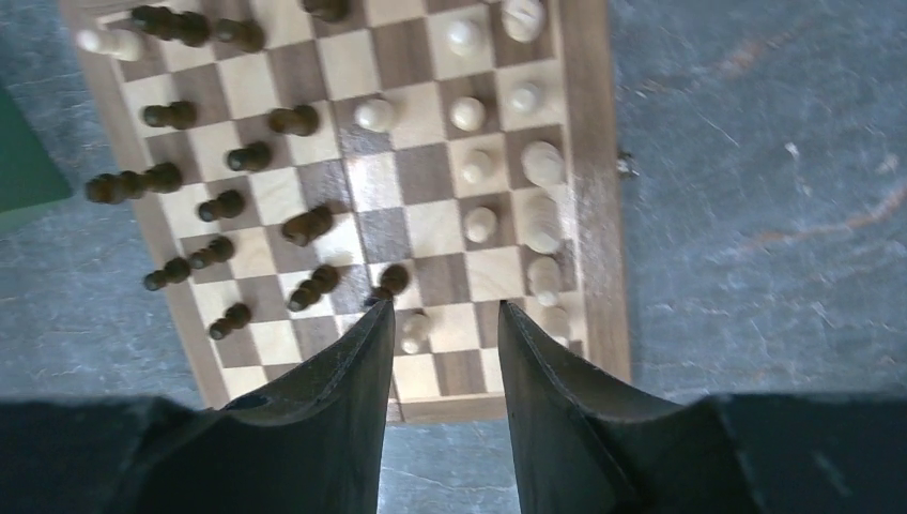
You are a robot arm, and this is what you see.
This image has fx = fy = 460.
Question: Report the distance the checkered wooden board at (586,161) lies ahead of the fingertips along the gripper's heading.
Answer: 10.6 cm forward.

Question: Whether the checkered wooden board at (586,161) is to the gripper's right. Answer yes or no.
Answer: Yes.

